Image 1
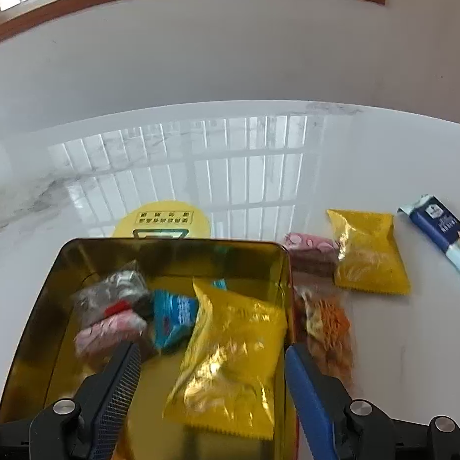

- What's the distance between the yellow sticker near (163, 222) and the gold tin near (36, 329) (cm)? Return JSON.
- {"answer_cm": 16.2}
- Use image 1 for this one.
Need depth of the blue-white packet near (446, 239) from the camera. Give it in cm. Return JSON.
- {"answer_cm": 24.4}
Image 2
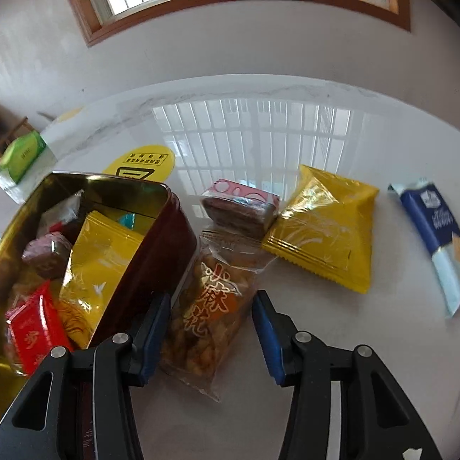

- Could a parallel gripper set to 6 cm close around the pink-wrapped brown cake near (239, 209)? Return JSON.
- {"answer": true}
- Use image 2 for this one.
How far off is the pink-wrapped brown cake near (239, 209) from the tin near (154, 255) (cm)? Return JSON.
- {"answer_cm": 5.6}
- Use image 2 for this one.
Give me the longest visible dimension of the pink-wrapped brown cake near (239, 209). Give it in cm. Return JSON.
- {"answer_cm": 4.9}
